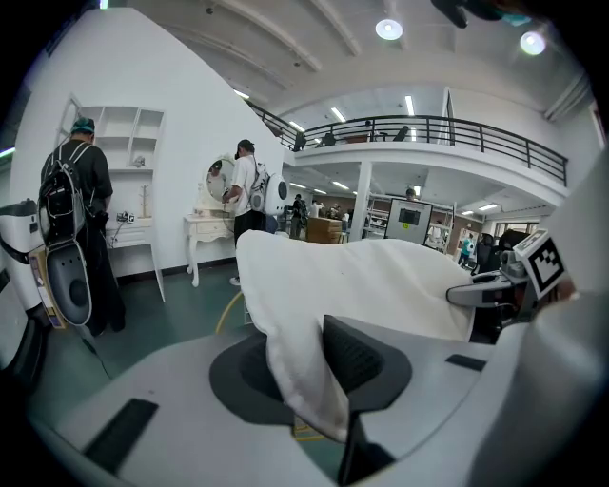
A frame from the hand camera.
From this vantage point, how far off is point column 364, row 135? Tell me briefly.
Looks like 3.00 metres.

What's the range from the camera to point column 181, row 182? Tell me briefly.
1.28 metres, roughly.

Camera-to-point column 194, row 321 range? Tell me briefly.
Point column 194, row 321 sits about 0.93 metres away.

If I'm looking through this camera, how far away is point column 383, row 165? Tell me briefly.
Its depth is about 2.92 metres.

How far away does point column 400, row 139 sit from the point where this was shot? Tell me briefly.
Around 2.74 metres.

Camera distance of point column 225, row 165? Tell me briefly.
Approximately 1.64 metres.

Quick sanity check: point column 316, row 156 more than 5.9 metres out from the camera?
No.

